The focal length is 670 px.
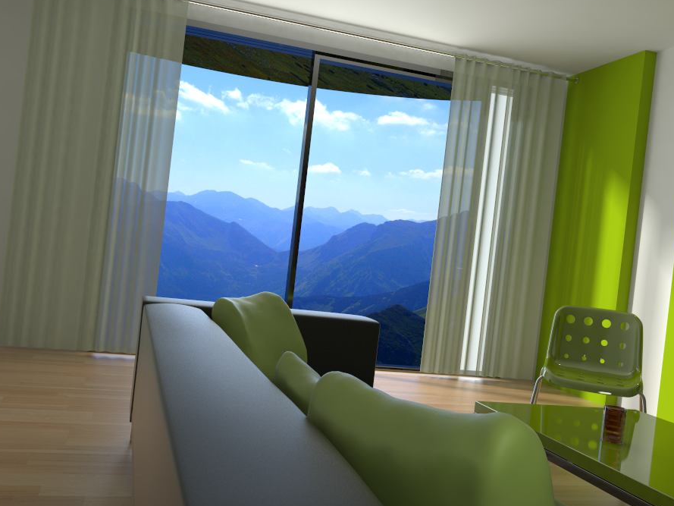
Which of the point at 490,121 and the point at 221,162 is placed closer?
the point at 490,121

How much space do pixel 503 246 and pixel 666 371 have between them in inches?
63.0

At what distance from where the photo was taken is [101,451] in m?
2.67

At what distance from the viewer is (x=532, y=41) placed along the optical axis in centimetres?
507

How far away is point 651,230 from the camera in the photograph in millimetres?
4897

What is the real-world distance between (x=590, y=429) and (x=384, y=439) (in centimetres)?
188

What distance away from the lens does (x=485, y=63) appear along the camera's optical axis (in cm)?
547

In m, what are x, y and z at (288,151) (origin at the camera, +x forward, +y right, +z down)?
(11.44, -0.83, -1.73)

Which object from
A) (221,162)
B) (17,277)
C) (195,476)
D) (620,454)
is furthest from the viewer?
(221,162)

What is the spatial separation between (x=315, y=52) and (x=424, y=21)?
87cm

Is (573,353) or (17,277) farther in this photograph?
(17,277)

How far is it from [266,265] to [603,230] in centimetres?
698

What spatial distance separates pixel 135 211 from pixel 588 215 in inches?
138

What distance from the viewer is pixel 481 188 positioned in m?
5.49

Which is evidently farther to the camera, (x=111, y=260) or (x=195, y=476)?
(x=111, y=260)

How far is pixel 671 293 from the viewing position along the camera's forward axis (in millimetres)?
4526

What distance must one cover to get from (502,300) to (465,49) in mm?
2047

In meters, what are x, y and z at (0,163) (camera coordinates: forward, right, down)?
(4.56, -2.31, -0.61)

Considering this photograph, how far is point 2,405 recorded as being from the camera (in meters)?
3.14

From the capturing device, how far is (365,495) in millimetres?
775

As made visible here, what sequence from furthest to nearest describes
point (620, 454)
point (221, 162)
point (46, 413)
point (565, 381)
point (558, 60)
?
point (221, 162) → point (558, 60) → point (565, 381) → point (46, 413) → point (620, 454)

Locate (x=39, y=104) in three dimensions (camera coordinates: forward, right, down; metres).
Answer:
(4.51, -2.02, -1.01)

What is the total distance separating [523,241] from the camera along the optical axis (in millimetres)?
5664
